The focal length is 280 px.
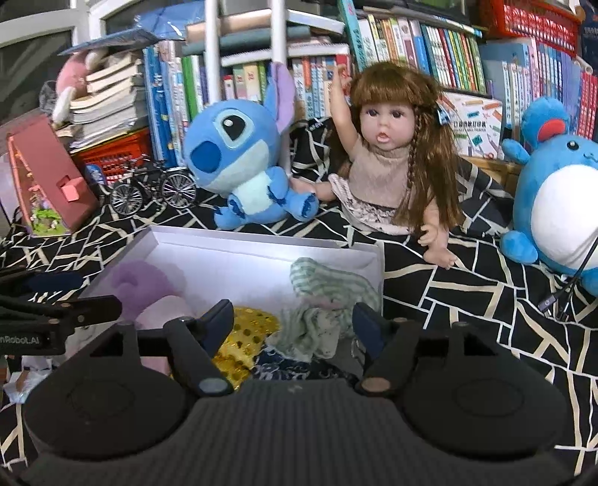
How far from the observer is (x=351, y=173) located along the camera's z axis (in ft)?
1.19

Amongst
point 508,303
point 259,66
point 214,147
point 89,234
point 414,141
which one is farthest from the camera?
point 89,234

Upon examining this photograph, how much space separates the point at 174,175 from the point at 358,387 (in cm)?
46.9

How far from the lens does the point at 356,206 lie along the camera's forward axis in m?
0.38

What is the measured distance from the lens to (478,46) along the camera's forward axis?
1.046 feet

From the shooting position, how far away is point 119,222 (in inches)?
17.68

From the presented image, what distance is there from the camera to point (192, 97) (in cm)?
42.3

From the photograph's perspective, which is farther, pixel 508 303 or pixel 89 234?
pixel 89 234

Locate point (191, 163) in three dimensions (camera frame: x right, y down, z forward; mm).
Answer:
(-140, -102, 348)

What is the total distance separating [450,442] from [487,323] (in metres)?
0.25

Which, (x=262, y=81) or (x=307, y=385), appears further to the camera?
(x=262, y=81)

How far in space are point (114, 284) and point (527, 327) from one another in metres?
0.43

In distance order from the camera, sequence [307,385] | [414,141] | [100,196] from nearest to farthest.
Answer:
[307,385], [414,141], [100,196]

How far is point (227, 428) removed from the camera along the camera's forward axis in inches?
1.80

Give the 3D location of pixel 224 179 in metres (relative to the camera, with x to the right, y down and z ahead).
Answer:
(-0.094, -0.079, 0.352)

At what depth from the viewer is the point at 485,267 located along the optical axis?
0.951 feet

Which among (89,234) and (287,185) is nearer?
(287,185)

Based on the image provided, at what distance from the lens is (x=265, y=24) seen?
351mm

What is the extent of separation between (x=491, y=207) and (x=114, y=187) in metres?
0.68

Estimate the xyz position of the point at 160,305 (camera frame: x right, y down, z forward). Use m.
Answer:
(-0.114, 0.056, 0.210)

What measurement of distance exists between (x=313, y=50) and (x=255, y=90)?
4.70 inches

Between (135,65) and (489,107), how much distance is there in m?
0.62

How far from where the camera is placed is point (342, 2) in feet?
1.02
